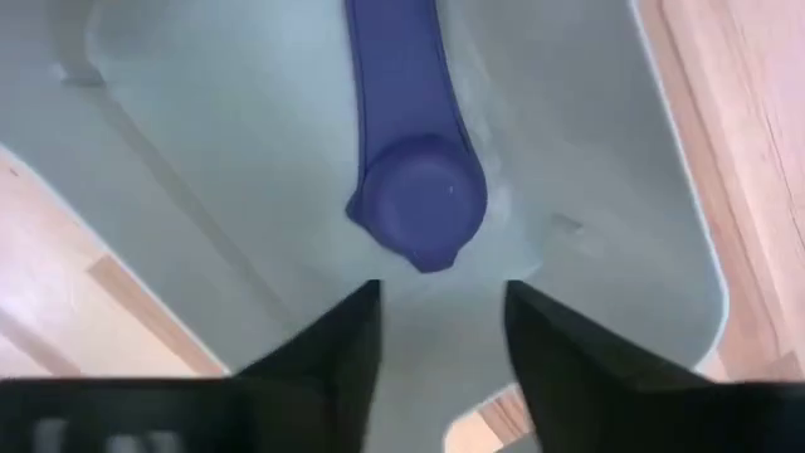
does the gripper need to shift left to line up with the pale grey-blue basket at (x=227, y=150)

Yes

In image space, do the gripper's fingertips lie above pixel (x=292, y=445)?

Yes

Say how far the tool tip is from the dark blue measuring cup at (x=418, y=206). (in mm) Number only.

56

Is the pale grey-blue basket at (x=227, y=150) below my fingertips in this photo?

No

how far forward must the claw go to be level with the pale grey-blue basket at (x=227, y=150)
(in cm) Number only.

6.2

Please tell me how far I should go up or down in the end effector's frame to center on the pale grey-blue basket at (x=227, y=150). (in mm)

29 up

